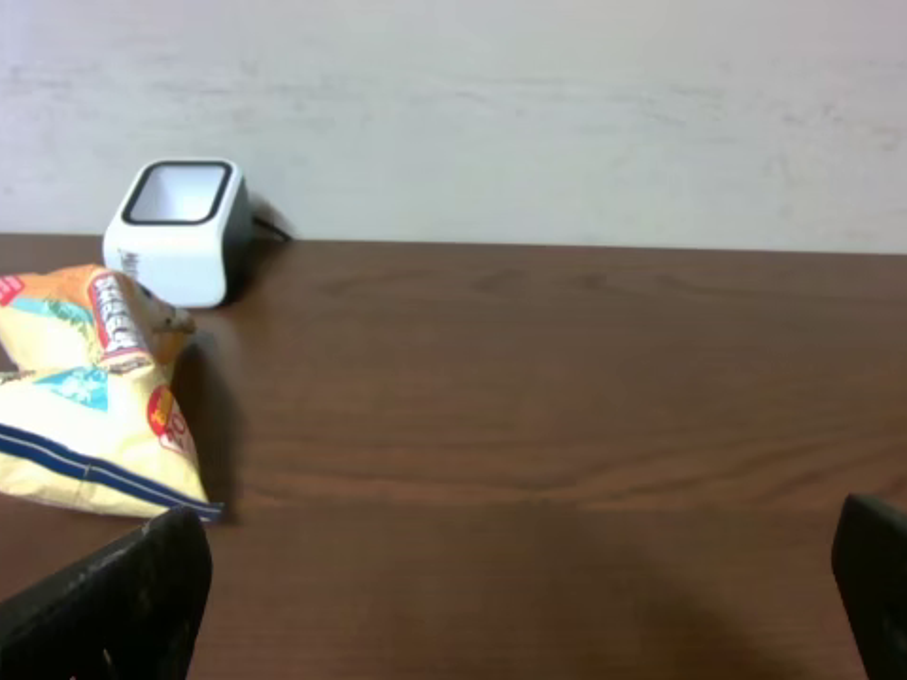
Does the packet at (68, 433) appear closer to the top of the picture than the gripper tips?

Yes.

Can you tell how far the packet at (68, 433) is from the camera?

0.288 m.

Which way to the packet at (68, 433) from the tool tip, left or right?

Left.

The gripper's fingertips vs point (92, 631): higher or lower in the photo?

Higher.

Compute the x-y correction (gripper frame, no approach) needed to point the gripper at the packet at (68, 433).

0.210 m left, 0.090 m down.

